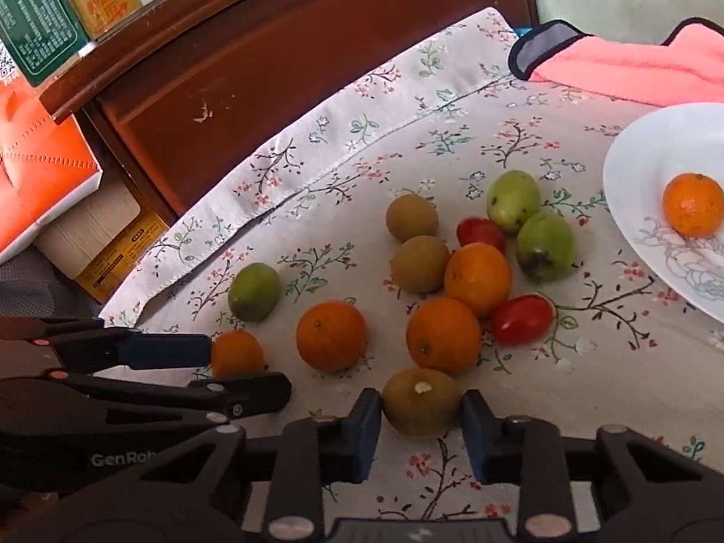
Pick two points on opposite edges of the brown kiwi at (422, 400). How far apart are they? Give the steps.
Physical size ≈ 2.4 cm
Edge pixels: (418, 368), (427, 438)
Size in pixels = √((427 − 418)² + (438 − 368)²) = 71 px
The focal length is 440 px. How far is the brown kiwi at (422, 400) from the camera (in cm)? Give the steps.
Depth = focal length × physical size ÷ size in pixels = 440 × 2.4 ÷ 71 = 14.9 cm
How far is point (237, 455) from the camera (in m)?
0.078
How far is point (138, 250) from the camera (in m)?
0.434
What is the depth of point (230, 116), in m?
0.305
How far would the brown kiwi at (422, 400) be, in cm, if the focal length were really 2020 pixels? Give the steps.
Depth = focal length × physical size ÷ size in pixels = 2020 × 2.4 ÷ 71 = 68.3 cm
